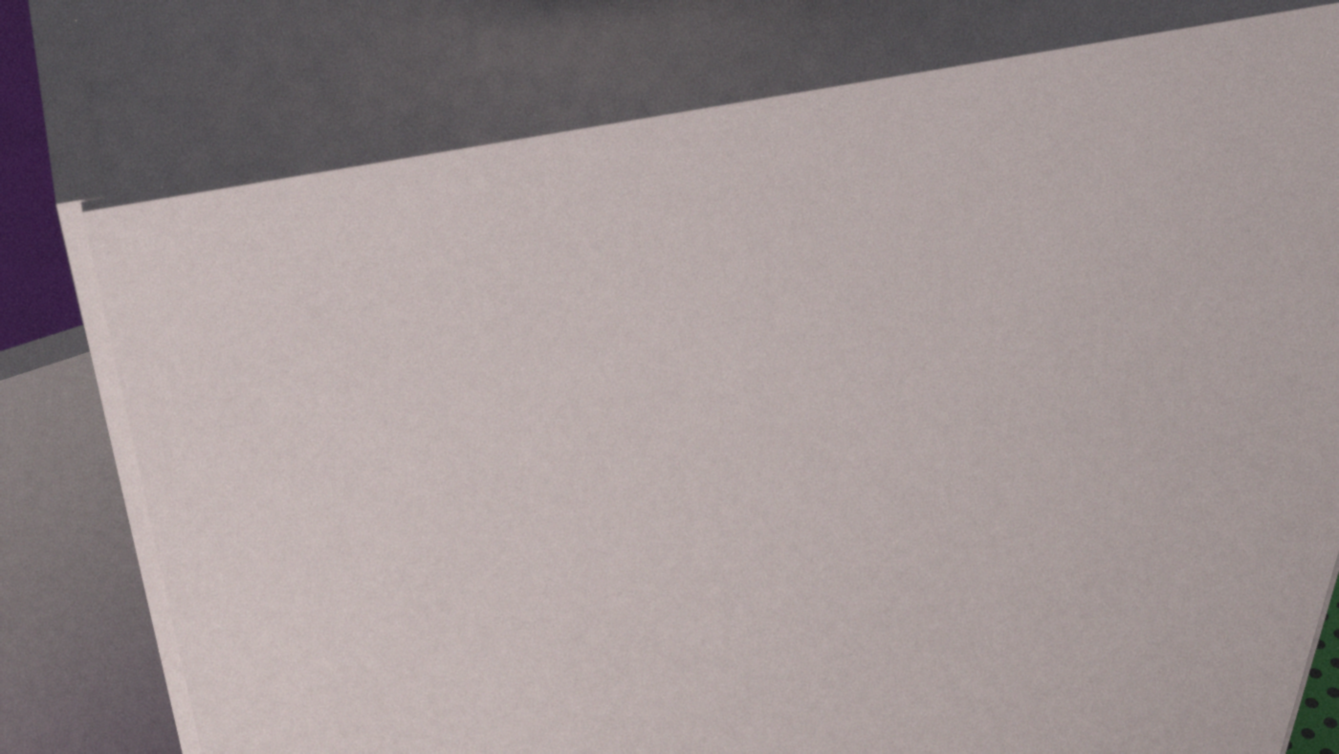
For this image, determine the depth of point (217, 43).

About 51.8cm

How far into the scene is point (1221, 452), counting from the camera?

About 62.8cm

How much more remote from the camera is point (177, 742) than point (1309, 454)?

About 63.9cm

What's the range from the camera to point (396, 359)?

About 52.3cm

